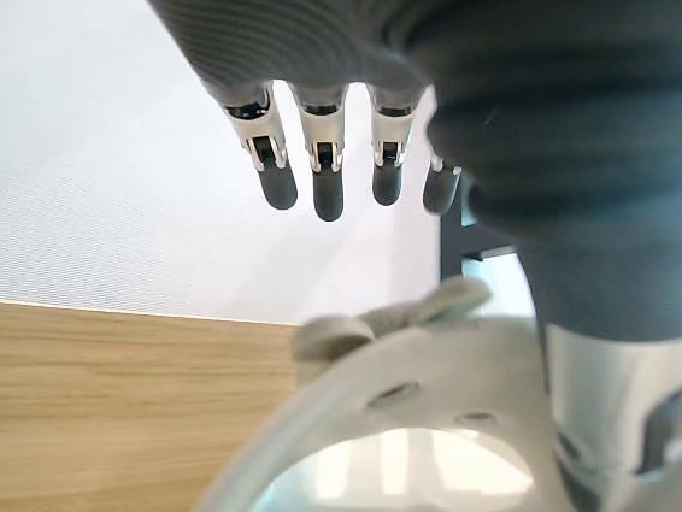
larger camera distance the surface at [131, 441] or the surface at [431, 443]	the surface at [131, 441]
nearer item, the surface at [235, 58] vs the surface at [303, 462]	the surface at [235, 58]
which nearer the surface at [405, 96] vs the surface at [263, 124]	the surface at [405, 96]
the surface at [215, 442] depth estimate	6.2 in
